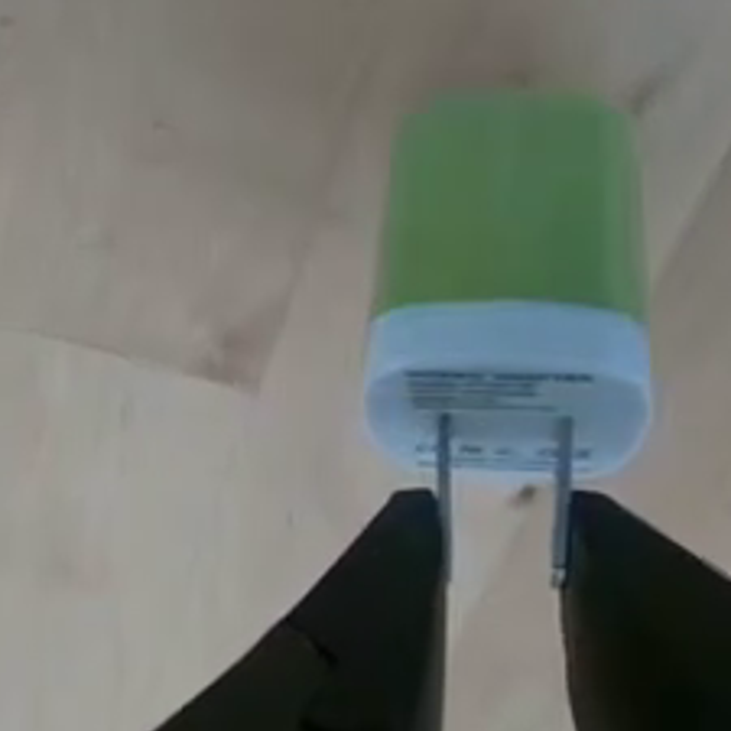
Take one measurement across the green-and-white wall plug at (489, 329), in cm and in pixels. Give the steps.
True span ≈ 2.7 cm
Edge pixels: (373, 319), (648, 344)
Span in the image = √((648 - 373)² + (344 - 319)²) = 276 px
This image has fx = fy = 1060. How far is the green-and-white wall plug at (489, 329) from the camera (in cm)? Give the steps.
Distance = focal length × true span / span in the image = 1060 × 2.7 / 276 = 10.4 cm
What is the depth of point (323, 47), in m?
0.12
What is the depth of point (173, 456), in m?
0.16
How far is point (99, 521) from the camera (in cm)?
16.9
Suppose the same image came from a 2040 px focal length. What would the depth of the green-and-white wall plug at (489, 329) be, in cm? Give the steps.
Distance = focal length × true span / span in the image = 2040 × 2.7 / 276 = 20.0 cm
